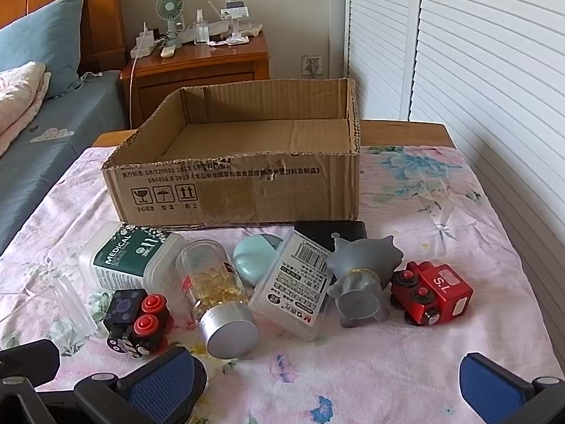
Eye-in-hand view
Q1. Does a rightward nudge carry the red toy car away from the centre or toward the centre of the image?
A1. Away from the centre.

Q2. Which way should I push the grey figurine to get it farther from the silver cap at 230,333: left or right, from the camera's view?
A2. Right.

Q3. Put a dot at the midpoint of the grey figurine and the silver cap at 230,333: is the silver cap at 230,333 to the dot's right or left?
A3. Left.

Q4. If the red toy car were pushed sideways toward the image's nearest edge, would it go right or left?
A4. Right.

